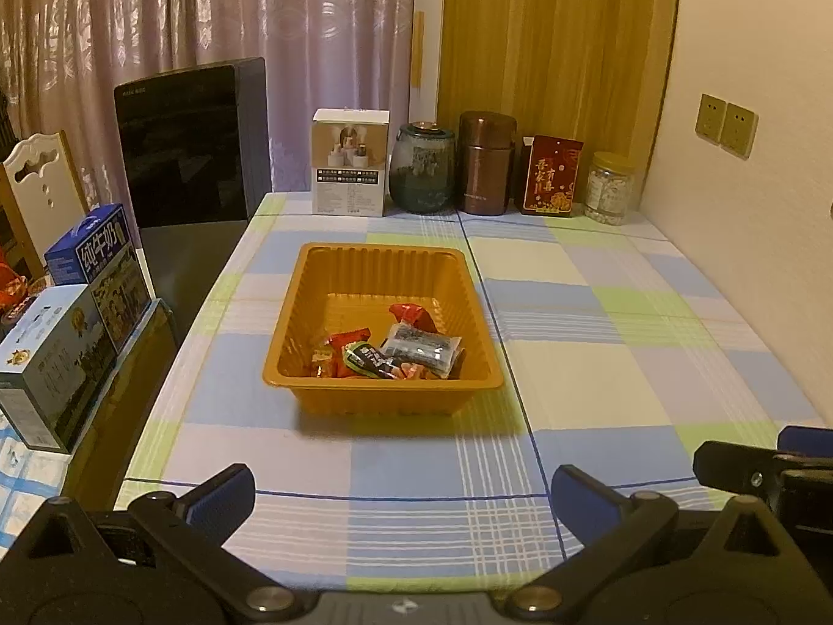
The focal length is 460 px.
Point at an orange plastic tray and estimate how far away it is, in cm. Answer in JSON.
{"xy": [342, 286], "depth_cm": 60.1}
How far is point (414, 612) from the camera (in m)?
0.057
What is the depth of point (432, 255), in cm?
59.1
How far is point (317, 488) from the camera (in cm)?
37.7
